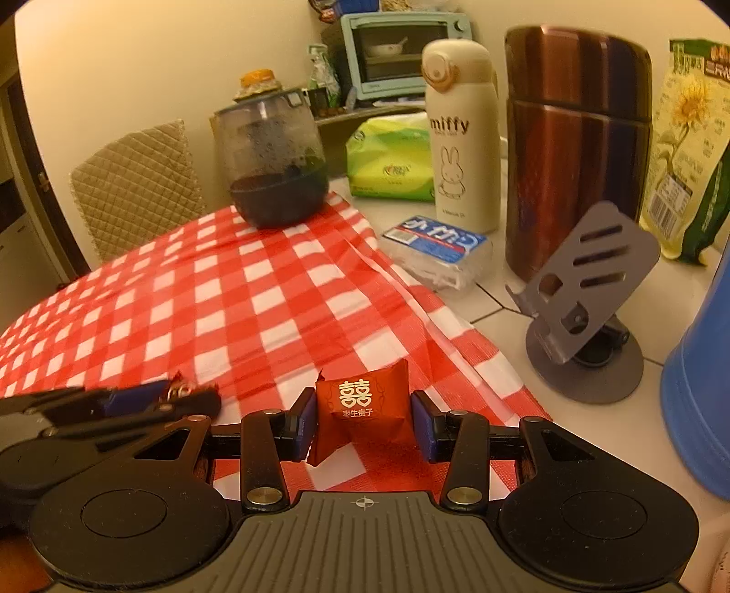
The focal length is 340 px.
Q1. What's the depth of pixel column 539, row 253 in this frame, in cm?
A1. 23.5 cm

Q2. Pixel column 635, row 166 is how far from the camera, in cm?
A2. 15.7 cm

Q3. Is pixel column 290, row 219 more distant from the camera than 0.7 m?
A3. no

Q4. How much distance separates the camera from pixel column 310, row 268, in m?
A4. 0.308 m

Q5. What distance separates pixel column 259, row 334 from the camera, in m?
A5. 0.252 m

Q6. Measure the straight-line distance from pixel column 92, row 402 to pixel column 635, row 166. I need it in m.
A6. 0.375 m

